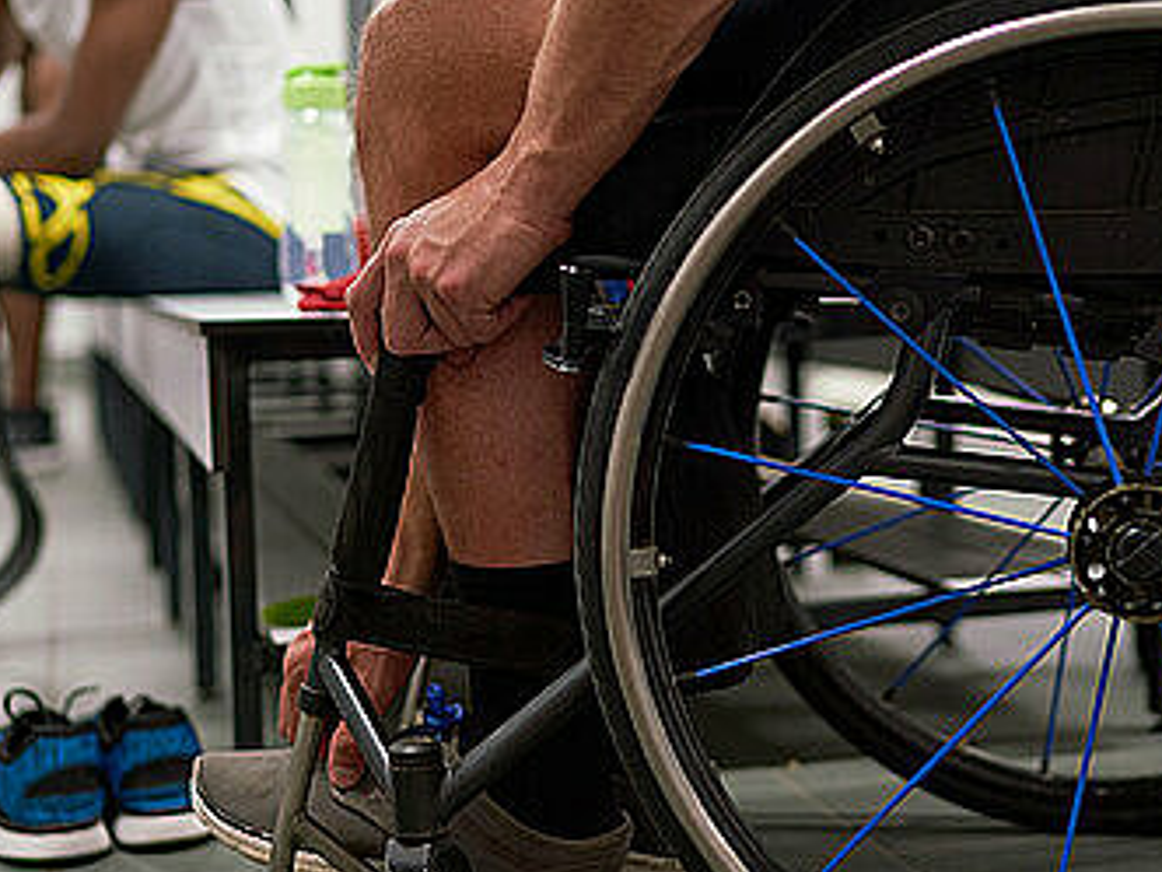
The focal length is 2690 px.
Q1. Jaw opening for the clear water bottle @ (x=316, y=180)?
A1. 0.07 metres

Q2. What would a ruler say the clear water bottle @ (x=316, y=180) is, lengthwise?
A2. 0.23 metres

Q3. What's the camera's distance to the sneaker on footrest @ (x=481, y=831)?
A3. 1.95 metres

Q4. How far from the camera would you say the clear water bottle @ (x=316, y=180) is?
A4. 2.91 metres

Q5. how far apart the sneaker on footrest @ (x=481, y=831) and the clear water bottle @ (x=316, y=180)
A5. 1.12 metres

